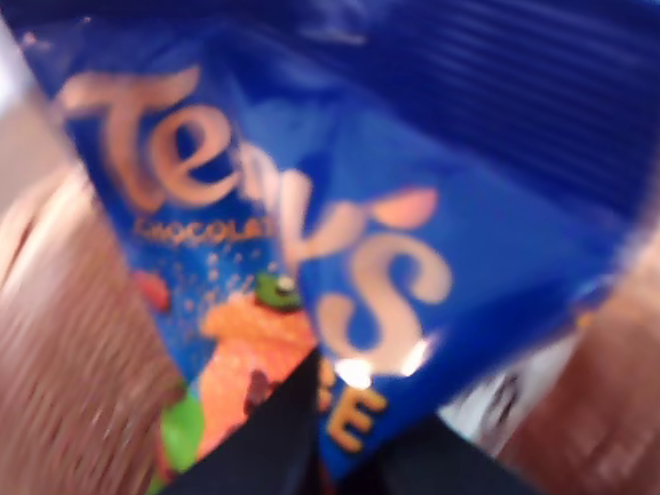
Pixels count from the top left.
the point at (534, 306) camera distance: 7.8 cm
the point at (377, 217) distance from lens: 8.6 cm
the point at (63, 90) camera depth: 11.5 cm
